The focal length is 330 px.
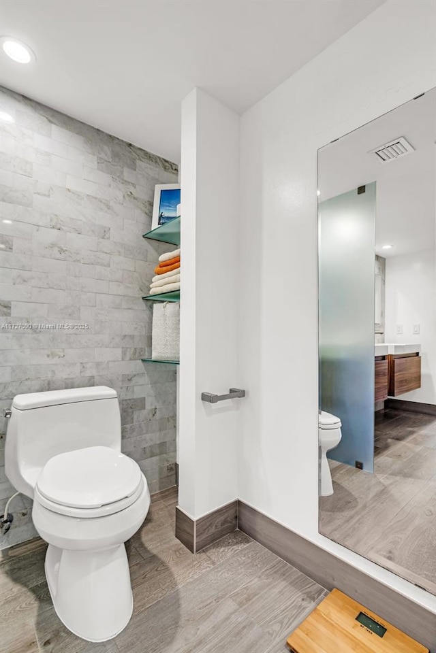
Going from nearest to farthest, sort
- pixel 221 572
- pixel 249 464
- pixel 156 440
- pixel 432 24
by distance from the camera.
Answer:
pixel 432 24
pixel 221 572
pixel 249 464
pixel 156 440

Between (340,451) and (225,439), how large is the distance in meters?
0.62

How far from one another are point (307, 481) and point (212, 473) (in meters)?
0.49

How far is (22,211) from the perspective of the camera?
172cm

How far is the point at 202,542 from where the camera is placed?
5.45ft

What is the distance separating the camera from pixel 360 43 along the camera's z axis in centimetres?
134

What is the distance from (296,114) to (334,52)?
0.26 m

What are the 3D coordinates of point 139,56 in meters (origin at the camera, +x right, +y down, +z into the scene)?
(-0.36, -1.23, 1.52)

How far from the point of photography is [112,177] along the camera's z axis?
2.06m

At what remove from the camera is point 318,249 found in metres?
1.48

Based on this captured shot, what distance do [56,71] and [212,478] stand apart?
7.07 feet

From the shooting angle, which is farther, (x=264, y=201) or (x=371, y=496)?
(x=264, y=201)

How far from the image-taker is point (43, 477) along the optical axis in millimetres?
1323

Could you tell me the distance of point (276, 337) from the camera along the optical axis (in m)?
1.66

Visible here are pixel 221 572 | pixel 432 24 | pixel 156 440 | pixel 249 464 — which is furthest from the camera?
pixel 156 440

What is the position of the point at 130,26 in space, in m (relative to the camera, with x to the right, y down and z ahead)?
(-0.36, -1.24, 1.38)

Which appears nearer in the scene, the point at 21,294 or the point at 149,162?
the point at 21,294

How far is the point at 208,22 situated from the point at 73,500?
1.92 meters

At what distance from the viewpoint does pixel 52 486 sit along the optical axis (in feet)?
4.11

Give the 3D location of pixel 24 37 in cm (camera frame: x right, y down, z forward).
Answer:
(-83, -124, 143)

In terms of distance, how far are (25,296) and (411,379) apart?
1.81 metres

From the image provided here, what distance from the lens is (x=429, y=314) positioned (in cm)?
117

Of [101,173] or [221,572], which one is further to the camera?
[101,173]
